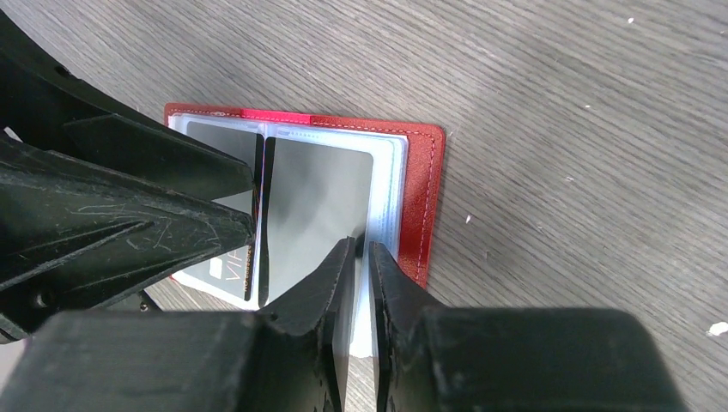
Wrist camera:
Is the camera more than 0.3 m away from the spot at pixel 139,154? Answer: Nope.
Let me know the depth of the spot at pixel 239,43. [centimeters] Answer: Looks like 17.8 cm.
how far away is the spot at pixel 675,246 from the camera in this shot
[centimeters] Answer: I'd say 11.3 cm.
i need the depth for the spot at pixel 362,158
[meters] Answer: Somewhere near 0.147 m.
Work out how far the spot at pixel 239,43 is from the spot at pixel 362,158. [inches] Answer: approx 3.5 in
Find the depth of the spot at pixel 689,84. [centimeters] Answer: It's about 10.5 cm away.
